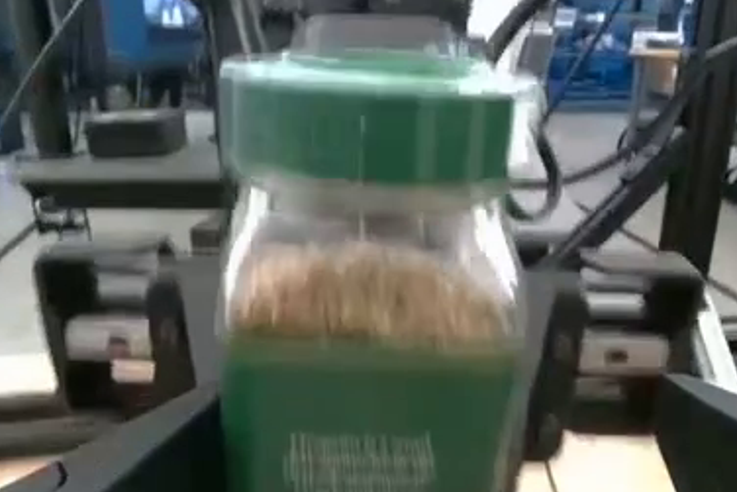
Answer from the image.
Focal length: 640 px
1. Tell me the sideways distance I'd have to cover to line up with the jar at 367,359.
Looks like 1.2 cm to the left.
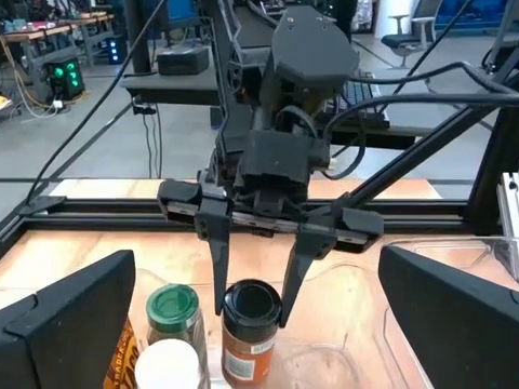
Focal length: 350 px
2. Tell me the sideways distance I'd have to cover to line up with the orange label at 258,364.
Looks like 1.9 cm to the right.
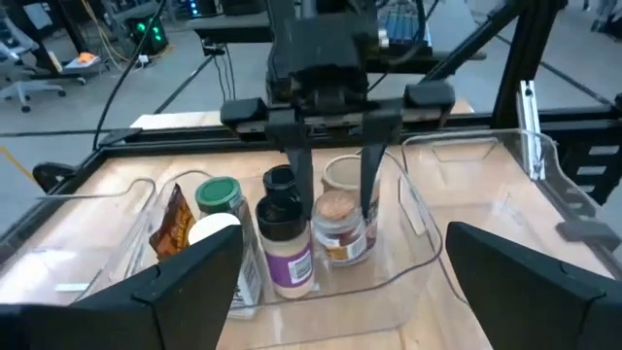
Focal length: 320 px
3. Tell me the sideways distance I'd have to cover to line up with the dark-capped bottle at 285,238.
Looks like 3.5 cm to the left.
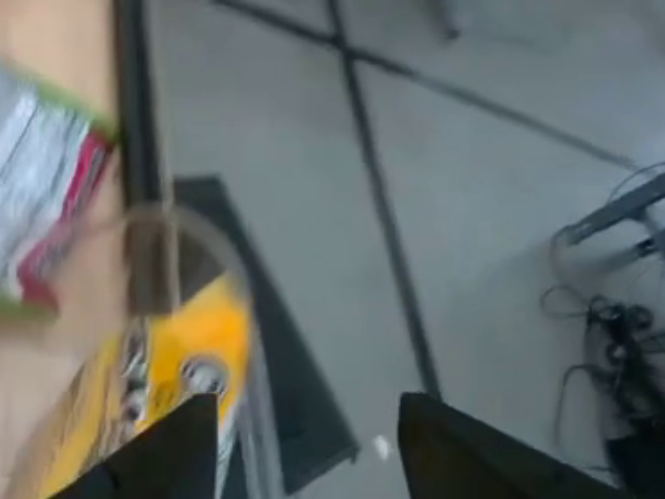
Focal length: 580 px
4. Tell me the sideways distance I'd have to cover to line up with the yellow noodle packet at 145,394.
Looks like 4.1 cm to the left.
